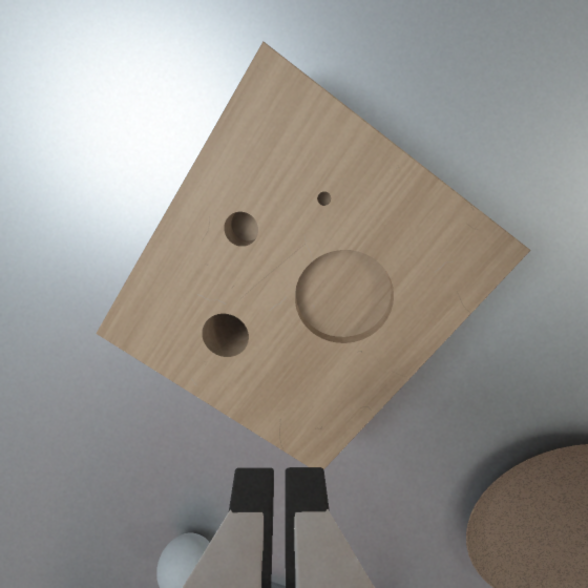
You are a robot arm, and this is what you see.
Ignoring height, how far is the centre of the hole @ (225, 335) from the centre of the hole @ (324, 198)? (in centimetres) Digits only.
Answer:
8.1
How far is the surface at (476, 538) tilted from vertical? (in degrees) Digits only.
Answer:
63
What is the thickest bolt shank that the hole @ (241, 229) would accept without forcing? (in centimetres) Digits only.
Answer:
1.6
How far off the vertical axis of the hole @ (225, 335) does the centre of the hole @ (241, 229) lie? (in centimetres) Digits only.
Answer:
5.3
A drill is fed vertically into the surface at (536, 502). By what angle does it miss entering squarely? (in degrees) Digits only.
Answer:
0
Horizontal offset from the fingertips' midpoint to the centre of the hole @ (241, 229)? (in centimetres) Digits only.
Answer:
6.1
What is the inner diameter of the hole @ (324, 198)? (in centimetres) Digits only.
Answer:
0.6
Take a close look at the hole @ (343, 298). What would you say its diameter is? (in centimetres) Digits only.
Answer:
4.6
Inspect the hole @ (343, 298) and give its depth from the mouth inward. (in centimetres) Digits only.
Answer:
0.7
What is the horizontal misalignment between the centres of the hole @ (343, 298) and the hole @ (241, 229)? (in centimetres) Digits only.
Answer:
5.7
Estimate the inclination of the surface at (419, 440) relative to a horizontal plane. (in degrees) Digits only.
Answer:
0
